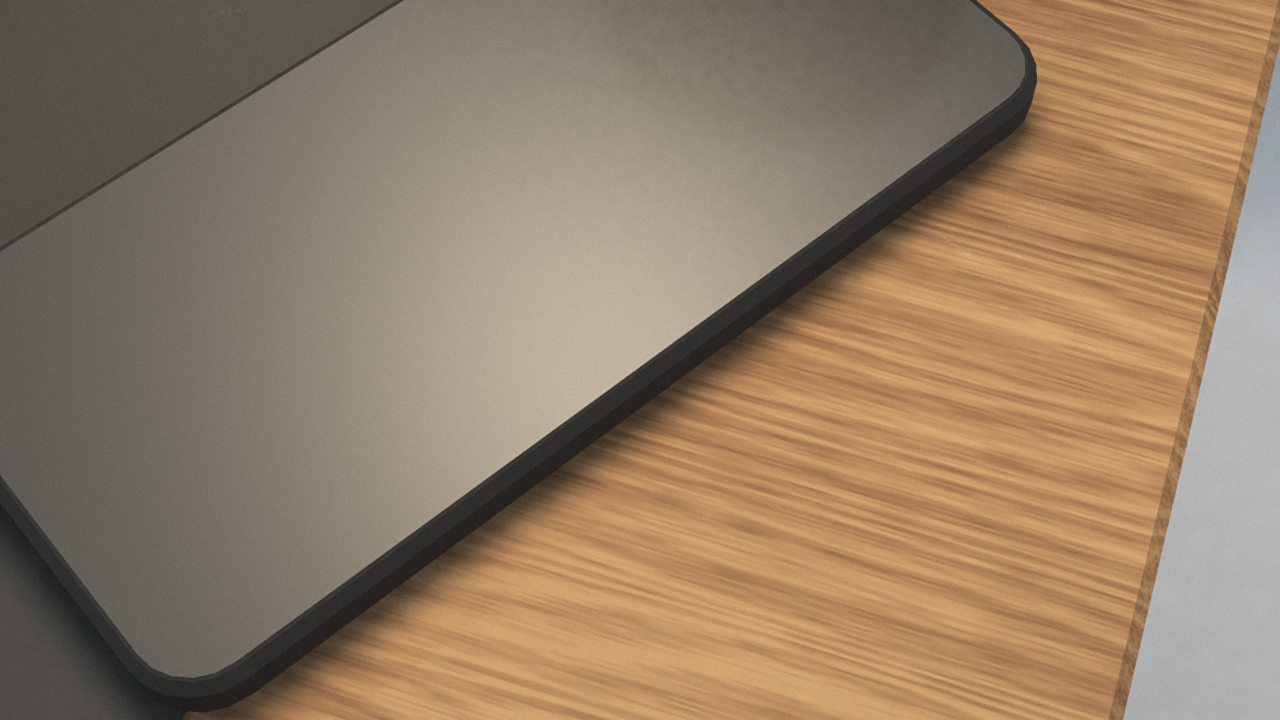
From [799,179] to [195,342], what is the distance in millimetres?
87

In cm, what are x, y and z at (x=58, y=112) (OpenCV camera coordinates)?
(-8.8, -3.7, 30.5)

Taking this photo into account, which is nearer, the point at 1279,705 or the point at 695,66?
the point at 695,66

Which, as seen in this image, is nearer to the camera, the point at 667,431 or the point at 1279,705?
the point at 667,431

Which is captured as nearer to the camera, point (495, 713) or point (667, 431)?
point (495, 713)

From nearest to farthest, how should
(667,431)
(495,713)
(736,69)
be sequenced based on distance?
1. (495,713)
2. (667,431)
3. (736,69)

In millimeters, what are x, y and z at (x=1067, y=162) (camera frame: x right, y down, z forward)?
(63, -29, 300)

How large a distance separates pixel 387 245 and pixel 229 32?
2.12 inches

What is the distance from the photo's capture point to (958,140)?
292 millimetres

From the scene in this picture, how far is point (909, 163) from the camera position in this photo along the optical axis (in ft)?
0.950

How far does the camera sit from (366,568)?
258 millimetres

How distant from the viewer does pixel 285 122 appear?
0.294 m

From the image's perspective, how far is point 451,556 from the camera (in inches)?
10.56

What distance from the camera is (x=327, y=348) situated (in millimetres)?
275

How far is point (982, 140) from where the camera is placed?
294mm

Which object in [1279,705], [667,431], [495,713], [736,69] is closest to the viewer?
[495,713]

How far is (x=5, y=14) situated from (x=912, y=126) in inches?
5.57

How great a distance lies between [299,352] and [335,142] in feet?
0.116

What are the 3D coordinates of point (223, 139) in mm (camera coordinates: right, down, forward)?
(-60, -32, 292)

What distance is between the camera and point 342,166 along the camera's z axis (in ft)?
0.951

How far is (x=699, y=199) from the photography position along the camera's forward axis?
0.287 meters

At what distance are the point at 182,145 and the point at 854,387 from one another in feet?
0.336

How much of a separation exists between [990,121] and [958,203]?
1.3 centimetres
